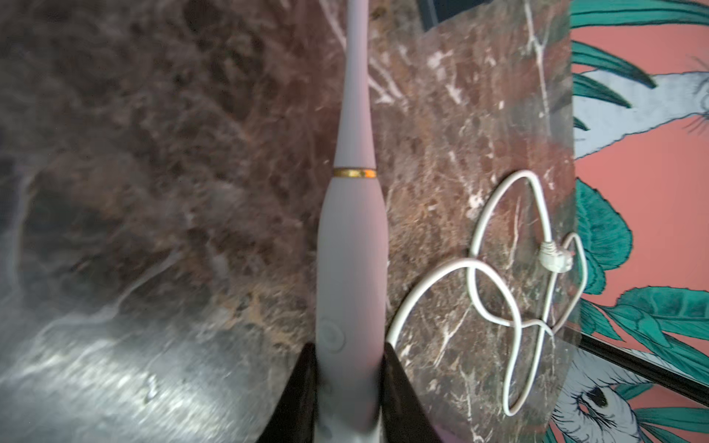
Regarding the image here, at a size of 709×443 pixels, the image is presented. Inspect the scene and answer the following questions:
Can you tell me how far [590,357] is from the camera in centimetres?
69.7

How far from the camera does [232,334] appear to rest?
112 millimetres

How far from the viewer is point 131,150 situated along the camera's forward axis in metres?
0.083

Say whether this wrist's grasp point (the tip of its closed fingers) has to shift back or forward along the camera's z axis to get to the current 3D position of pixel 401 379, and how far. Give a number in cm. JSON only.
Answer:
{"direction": "back", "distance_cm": 2.1}

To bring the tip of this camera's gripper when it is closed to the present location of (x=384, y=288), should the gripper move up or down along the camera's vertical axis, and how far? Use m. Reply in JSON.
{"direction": "up", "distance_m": 0.029}

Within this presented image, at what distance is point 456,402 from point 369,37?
326 millimetres

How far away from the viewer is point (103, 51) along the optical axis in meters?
0.075

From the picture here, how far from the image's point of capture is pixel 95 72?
7.5 cm

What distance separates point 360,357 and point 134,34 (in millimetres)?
117

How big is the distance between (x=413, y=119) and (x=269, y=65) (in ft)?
0.303

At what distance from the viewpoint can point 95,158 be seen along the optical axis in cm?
7.8

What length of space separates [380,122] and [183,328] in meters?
0.133

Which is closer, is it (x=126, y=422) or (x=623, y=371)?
(x=126, y=422)

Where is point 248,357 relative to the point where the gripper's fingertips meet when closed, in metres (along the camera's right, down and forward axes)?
(-0.048, 0.013, 0.023)

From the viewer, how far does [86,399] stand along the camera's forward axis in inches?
3.39

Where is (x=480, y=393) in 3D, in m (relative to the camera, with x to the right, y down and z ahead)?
(0.162, 0.204, 0.303)

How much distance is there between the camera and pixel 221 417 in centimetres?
11.5

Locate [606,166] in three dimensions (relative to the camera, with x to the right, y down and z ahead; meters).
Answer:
(0.410, -0.072, 0.394)

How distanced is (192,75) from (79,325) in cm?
8.8

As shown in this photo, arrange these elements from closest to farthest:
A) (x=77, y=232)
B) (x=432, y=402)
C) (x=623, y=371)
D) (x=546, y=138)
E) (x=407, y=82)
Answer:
(x=77, y=232) → (x=407, y=82) → (x=432, y=402) → (x=546, y=138) → (x=623, y=371)

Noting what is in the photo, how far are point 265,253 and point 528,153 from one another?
0.965 feet

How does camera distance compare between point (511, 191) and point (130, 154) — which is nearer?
point (130, 154)

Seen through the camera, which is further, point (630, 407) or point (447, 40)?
point (630, 407)

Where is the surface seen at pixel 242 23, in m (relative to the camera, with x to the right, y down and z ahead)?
(-0.041, -0.069, 0.096)

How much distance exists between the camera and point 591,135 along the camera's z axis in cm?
37.6

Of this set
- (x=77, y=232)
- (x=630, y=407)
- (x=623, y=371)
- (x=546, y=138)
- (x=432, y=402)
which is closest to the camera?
(x=77, y=232)

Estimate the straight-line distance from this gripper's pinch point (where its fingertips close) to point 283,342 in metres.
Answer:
0.048
